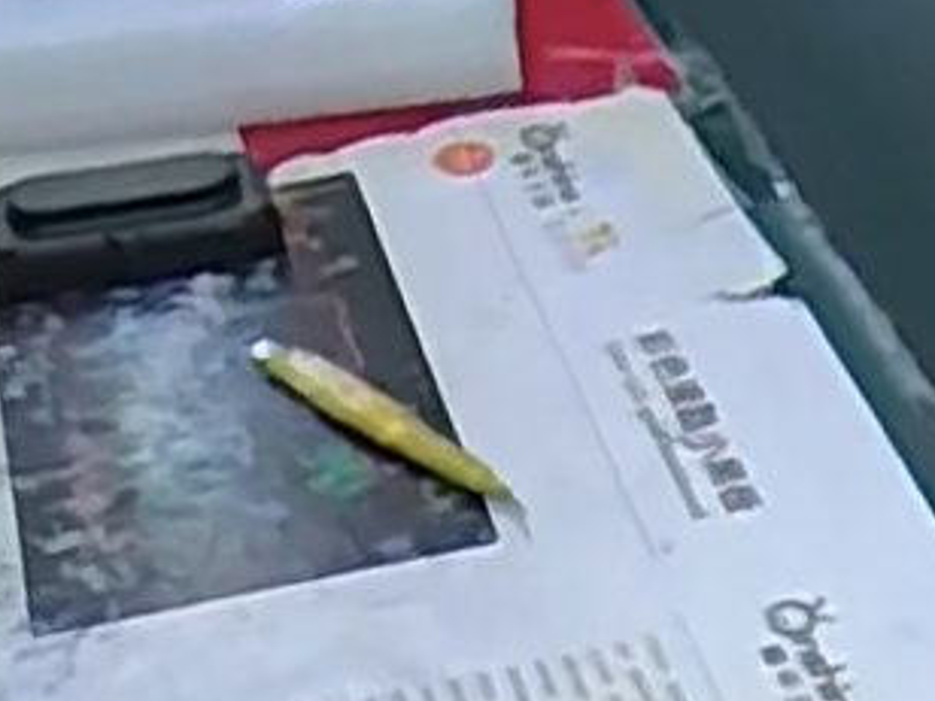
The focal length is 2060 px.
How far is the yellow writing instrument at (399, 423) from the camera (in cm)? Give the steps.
Opposite edges: (251, 345), (516, 503)
Real size ≈ 10.1 cm
Size in the image = √((516 - 251)² + (503 - 345)²) = 309 px
Distance from the camera = focal length · real size / size in the image = 2060 · 10.1 / 309 = 67.3 cm
